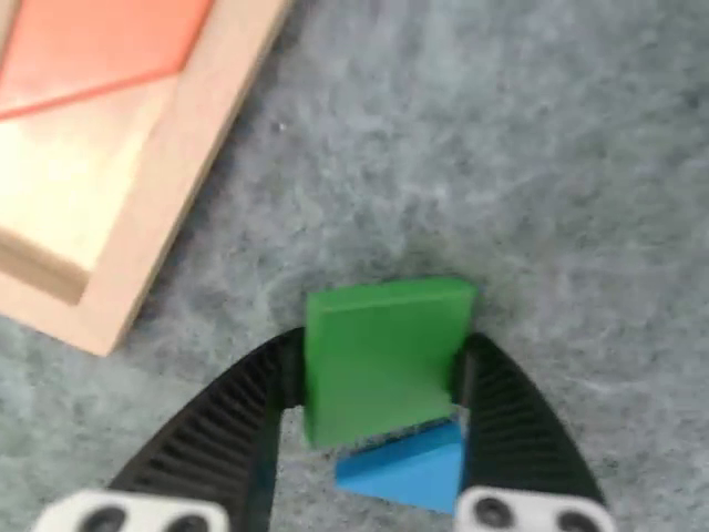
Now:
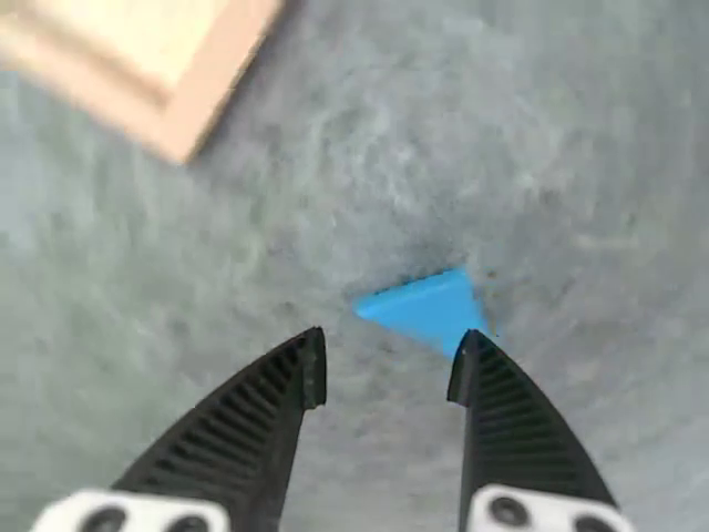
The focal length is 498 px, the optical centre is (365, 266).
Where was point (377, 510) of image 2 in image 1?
out of view
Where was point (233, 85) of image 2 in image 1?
[159, 266]
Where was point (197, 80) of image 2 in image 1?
[114, 270]
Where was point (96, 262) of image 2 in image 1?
[49, 439]
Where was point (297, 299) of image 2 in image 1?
hidden
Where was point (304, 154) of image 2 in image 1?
[255, 320]
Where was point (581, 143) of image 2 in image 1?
[585, 285]
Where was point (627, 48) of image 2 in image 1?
[636, 177]
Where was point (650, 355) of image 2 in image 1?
[690, 492]
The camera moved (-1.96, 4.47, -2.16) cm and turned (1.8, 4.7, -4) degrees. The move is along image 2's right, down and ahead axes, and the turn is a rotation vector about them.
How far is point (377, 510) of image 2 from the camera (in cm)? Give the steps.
Same point in image 1: out of view, so can't triangulate
Estimated depth ≈ 18.8 cm
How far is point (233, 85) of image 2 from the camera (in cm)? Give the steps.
Same point in image 1: (159, 266)
Lens distortion: small
Corrected for the turn = (159, 266) rotated by (-1.8, -4.7, 4) degrees = (109, 266)
Parallax in y = 266 − 85 = 181 px
Pixels from centre = 266 − 266 = 0 px
Depth = (focal length × move down − pixels from centre × move ahead) ÷ parallax = (498 × 4.47 − 0 × (-2.16)) ÷ 181 = (2226.06 − 0) ÷ 181 = 2226.06 ÷ 181 = 12.3 cm
